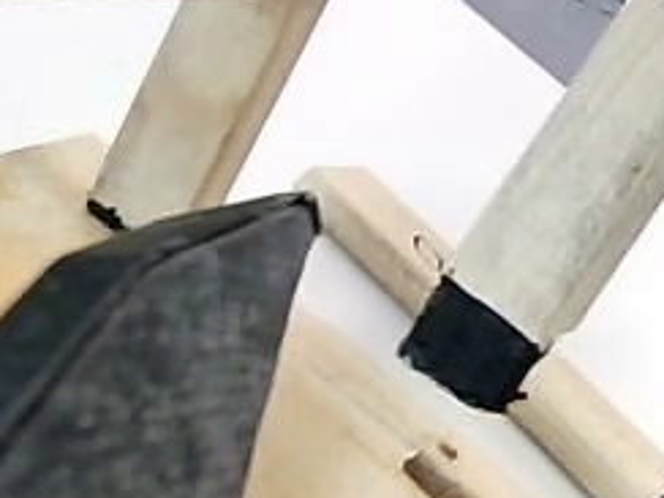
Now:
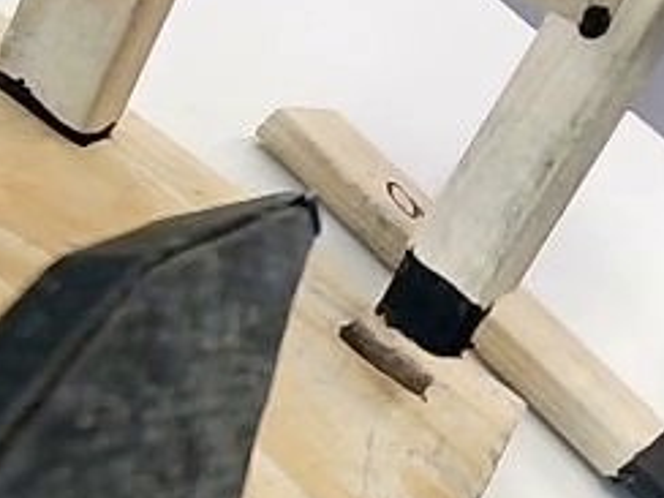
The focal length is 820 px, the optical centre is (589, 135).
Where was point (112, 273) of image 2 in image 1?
on the gripper
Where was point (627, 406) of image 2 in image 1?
[645, 456]
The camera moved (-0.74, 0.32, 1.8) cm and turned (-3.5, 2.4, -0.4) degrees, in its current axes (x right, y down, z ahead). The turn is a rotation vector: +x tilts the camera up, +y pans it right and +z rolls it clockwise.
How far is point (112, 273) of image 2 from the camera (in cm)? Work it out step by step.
In image 1: it moves with the camera, so can't triangulate
Depth by eye ≈ 6.6 cm
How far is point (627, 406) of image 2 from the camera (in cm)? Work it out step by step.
In image 1: (645, 456)
Lens distortion: small
With the camera's turn undone = (645, 456) rotated by (3.5, -2.4, 0.4) degrees = (608, 399)
Disparity in x = 608 - 627 = -19 px
Pixels from centre = 608 - 589 = 19 px
Depth = (focal length * move right - pixels from centre * move ahead) / disparity = (820 * (-0.74) - 19 * 1.8) / (-19) = (-606.8 - 34.2) / (-19) = -641 / (-19) = 33.7 cm
